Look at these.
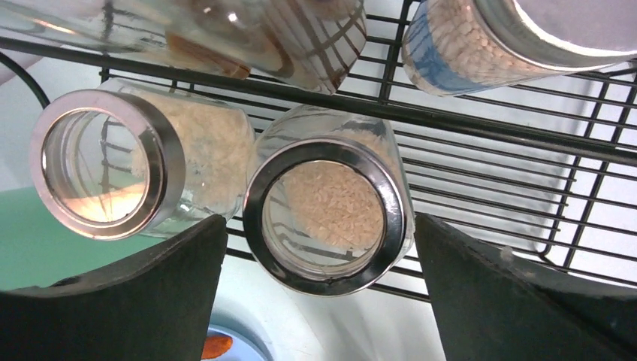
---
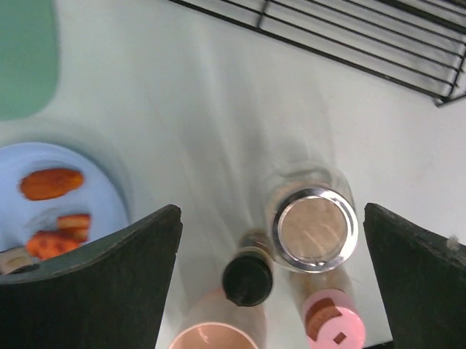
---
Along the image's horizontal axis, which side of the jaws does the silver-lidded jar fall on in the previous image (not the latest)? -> left
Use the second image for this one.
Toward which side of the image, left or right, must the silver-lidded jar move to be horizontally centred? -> left
